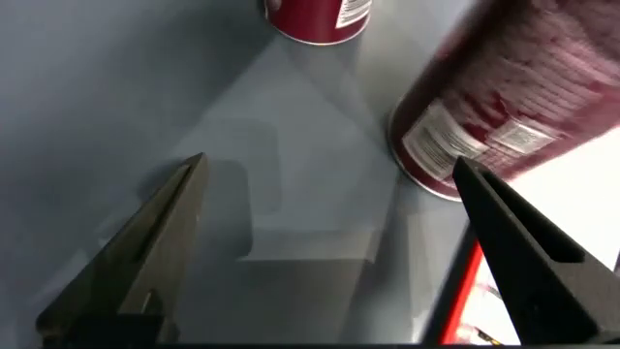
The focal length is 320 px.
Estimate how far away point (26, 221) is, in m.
0.131
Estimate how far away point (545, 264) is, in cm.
7.8
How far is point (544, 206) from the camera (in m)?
0.169
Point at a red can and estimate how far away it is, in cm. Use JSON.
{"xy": [320, 22], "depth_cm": 16.3}
